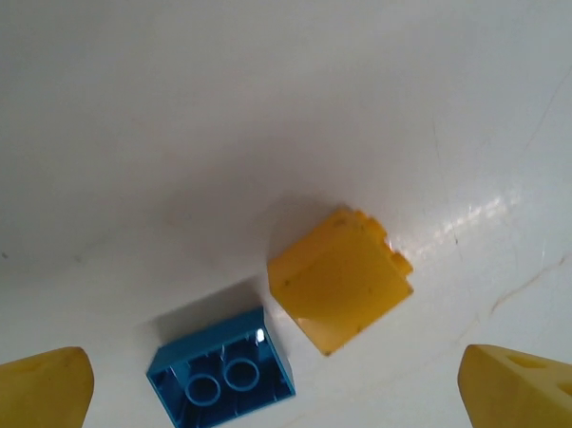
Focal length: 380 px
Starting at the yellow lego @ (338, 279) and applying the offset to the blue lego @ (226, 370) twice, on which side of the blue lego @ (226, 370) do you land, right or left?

left

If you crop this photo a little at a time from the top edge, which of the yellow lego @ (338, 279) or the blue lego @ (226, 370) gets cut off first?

the yellow lego

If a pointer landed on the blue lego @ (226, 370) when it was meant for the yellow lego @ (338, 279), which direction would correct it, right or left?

right

